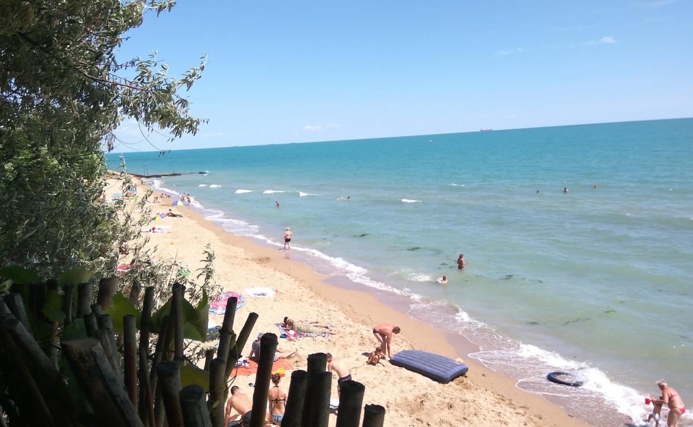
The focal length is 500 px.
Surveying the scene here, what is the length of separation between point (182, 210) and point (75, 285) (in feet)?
120

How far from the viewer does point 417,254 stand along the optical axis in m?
23.2

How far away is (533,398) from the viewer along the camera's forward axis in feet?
33.9

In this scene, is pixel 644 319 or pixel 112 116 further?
pixel 644 319

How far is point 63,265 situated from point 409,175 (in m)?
64.6

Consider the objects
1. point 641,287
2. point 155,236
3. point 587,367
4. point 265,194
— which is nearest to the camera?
point 587,367

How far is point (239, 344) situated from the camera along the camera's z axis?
2486 millimetres

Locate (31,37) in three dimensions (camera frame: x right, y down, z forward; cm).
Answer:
(-272, -152, 429)

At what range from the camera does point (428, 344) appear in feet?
43.4

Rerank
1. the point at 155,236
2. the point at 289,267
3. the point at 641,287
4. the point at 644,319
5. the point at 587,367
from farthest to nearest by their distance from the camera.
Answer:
the point at 155,236
the point at 289,267
the point at 641,287
the point at 644,319
the point at 587,367

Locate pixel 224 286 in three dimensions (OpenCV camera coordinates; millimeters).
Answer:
(-4129, 2456, 16750)

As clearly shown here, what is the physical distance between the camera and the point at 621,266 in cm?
2034

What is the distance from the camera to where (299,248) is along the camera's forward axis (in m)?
25.1

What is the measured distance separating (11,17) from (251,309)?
37.8ft

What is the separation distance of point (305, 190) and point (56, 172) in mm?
48712

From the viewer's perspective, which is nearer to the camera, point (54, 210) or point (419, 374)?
point (54, 210)

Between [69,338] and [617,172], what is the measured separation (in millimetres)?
64683

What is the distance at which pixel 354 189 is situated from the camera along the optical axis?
53.6m

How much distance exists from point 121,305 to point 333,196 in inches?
1762

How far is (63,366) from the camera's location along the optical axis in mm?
2111

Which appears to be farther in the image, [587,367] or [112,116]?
[587,367]

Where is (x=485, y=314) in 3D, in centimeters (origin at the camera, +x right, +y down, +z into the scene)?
(432, 313, 1540)

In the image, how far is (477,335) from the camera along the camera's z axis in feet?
45.2
